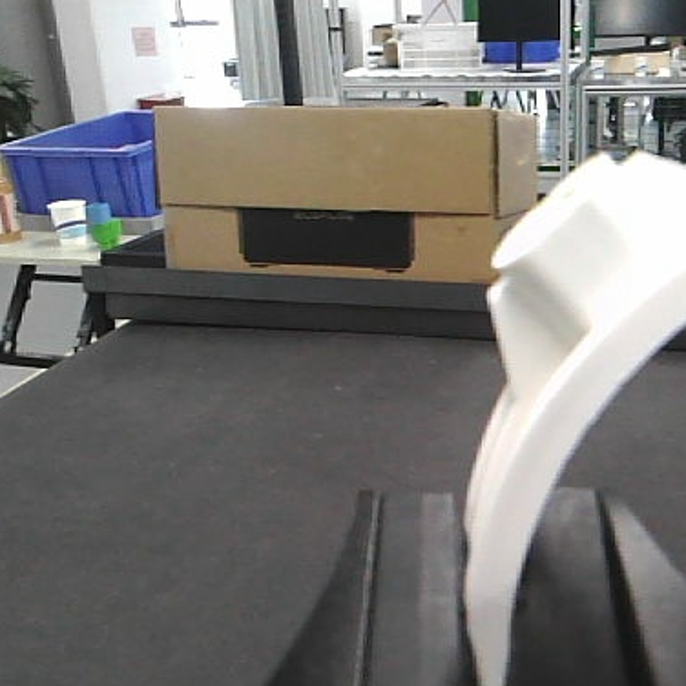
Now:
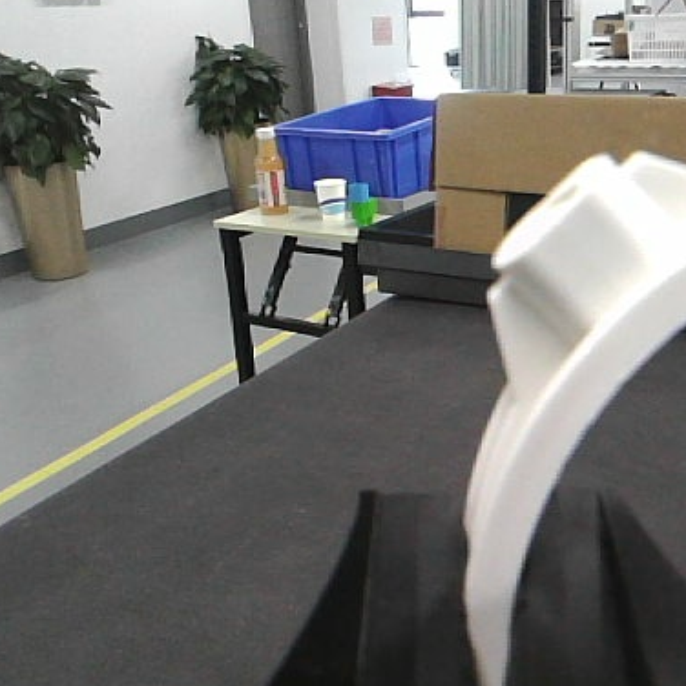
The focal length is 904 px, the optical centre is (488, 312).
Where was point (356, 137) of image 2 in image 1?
[94, 155]
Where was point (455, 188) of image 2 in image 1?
[182, 206]
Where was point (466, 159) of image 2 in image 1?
[190, 175]
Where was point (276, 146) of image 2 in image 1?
[2, 168]
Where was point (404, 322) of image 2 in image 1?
[138, 348]
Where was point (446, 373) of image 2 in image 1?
[176, 399]
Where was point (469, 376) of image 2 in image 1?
[204, 400]
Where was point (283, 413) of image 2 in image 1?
out of view
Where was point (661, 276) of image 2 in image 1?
moved
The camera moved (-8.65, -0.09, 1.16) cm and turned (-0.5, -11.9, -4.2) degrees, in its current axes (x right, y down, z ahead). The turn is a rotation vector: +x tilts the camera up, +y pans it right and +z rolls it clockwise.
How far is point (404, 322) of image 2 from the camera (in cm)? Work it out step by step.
Match in image 1: (138, 348)
Lens distortion: small
Corrected for the turn = (138, 348) rotated by (0.5, 11.9, 4.2) degrees = (339, 321)
Shift in x = 339 - 404 = -65 px
Pixels from centre = 339 - 488 = -149 px
Depth = (focal length * move right - pixels from centre * move ahead) / shift = (904 * (-8.65) - (-149) * 1.16) / (-65) = (-7819.6 - (-172.84)) / (-65) = -7646.76 / (-65) = 117.6 cm
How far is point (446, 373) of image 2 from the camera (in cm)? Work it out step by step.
Match in image 1: (176, 399)
Lens distortion: small
Corrected for the turn = (176, 399) rotated by (0.5, 11.9, 4.2) degrees = (370, 372)
Shift in x = 370 - 446 = -76 px
Pixels from centre = 370 - 488 = -118 px
Depth = (focal length * move right - pixels from centre * move ahead) / shift = (904 * (-8.65) - (-118) * 1.16) / (-76) = (-7819.6 - (-136.88)) / (-76) = -7682.72 / (-76) = 101.1 cm
